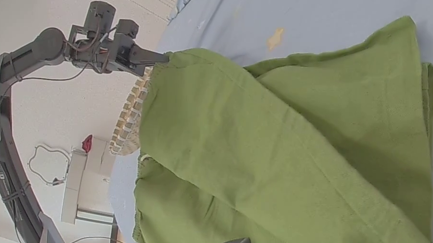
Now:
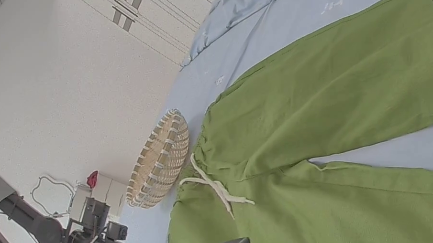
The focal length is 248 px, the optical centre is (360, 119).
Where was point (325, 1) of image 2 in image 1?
out of view
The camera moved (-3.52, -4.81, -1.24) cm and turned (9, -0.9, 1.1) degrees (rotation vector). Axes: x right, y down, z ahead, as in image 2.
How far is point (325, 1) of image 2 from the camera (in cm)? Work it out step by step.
Same point in image 1: out of view, so can't triangulate
Depth by eye ≈ 48.0 cm
